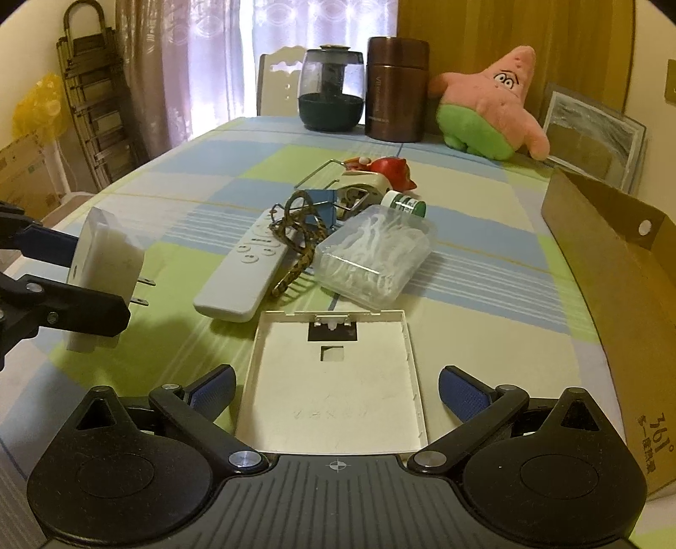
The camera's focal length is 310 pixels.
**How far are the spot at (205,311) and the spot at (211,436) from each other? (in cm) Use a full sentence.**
The real-world distance between the spot at (205,311) and the spot at (211,436) is approximately 12.1 cm.

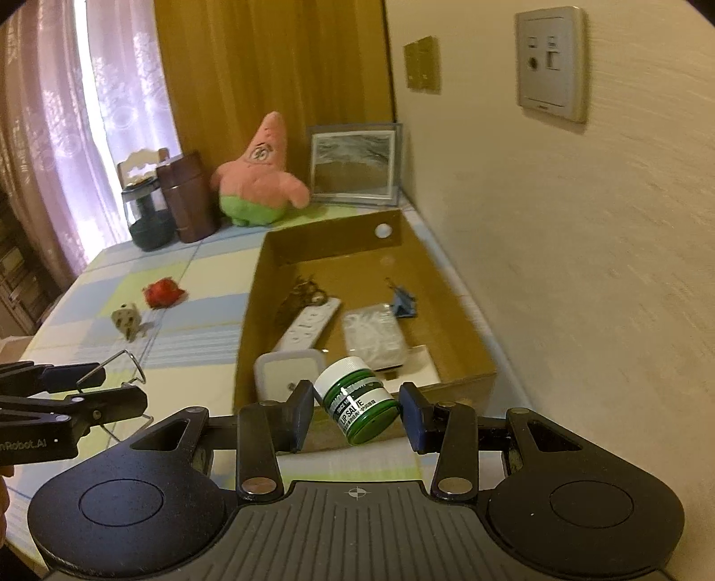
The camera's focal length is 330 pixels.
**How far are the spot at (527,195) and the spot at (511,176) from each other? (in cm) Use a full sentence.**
The real-world distance between the spot at (527,195) and the spot at (511,176) is approximately 3.1 cm.

